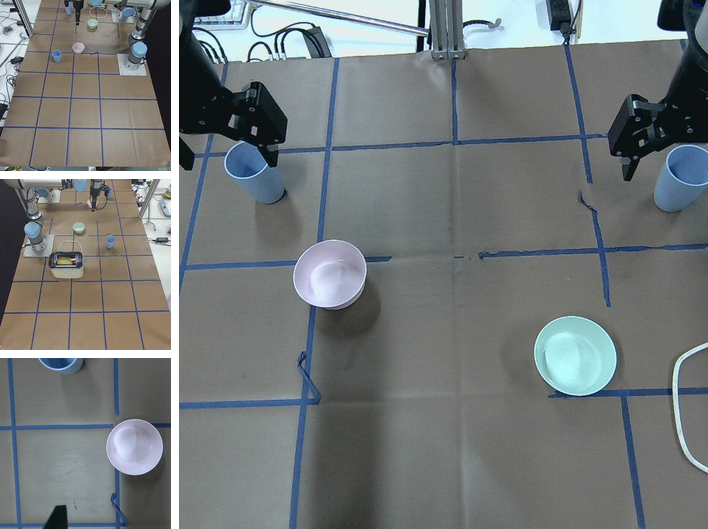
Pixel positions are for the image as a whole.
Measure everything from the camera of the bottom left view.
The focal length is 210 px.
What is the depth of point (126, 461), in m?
0.483
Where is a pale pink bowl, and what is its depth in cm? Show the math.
Pixel: (134, 447)
Endpoints: (106, 447), (162, 447)
Size in the image = 162 - 106 = 56 px
Real size ≈ 12.0 cm
Distance from the camera = focal length * real size / size in the image = 210 * 12.0 / 56 = 45.0 cm
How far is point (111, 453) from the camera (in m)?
0.464
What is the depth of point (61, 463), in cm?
49.2
